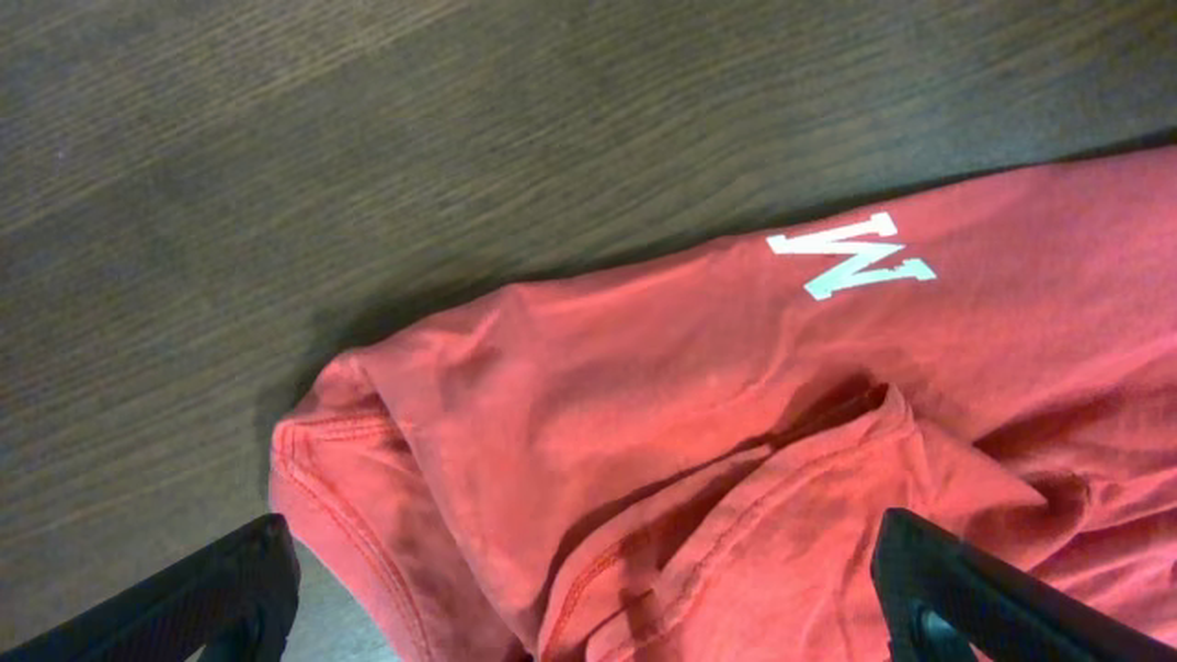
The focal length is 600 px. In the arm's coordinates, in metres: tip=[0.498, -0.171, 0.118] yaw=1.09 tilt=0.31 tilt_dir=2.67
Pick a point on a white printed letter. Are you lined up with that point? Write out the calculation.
White printed letter: at (856, 251)
Spot straight below the gripper: (587, 384)
Gap right in the picture ≈ 0.090 m
Gap up in the picture ≈ 0.047 m
Picture right, in the arm's axes = (cos(yaw), sin(yaw)) = (cos(1.09), sin(1.09)) = (0.462, 0.887)
Picture up, in the arm's axes = (-sin(yaw), cos(yaw)) = (-0.887, 0.462)
Move = gap right × picture right + gap up × picture up = 0.090 × (0.462, 0.887) + 0.047 × (-0.887, 0.462) = (0.000, 0.102) m
Target = tip + move = (0.498, -0.171) + (0.000, 0.102) = (0.498, -0.069) m
Length of the move = √(0.000² + 0.102²) = 0.102 m
Lined up (within 0.02 m)? 0.102 ≥ 0.02, so no
